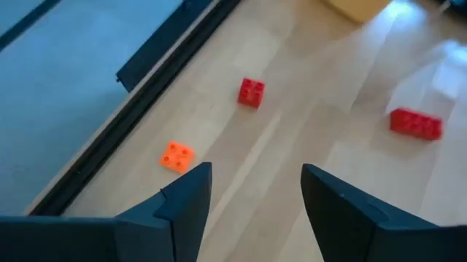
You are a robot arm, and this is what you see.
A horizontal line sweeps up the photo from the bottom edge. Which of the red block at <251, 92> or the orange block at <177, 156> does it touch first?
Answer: the orange block
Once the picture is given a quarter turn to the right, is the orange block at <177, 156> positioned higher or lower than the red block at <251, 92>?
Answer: higher
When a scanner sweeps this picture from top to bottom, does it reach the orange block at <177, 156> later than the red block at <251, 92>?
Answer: yes
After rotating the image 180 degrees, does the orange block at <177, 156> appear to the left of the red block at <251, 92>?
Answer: no
